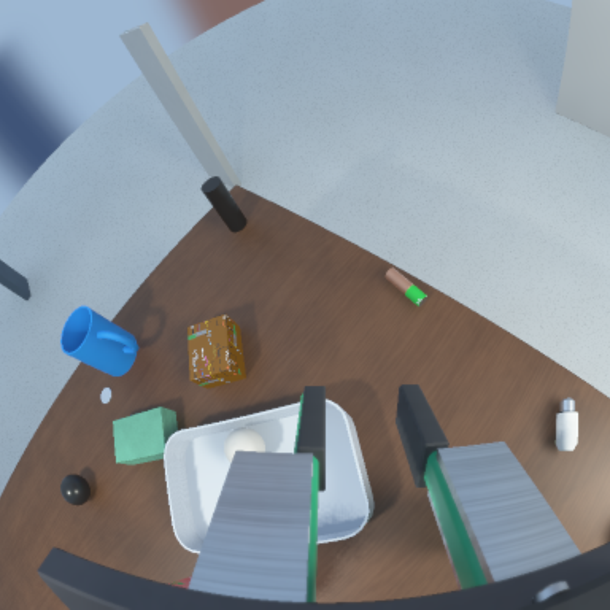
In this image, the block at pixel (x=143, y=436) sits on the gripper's left.
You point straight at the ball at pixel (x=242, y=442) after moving 3.4 inches left and 5.5 inches down.
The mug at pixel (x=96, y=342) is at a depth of 13.6 inches.
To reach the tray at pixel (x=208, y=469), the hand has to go left.
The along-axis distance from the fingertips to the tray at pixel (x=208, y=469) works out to 7.2 inches.
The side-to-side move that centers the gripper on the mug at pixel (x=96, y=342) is 11.2 inches left.
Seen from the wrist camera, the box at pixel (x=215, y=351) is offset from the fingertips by 4.9 inches left.
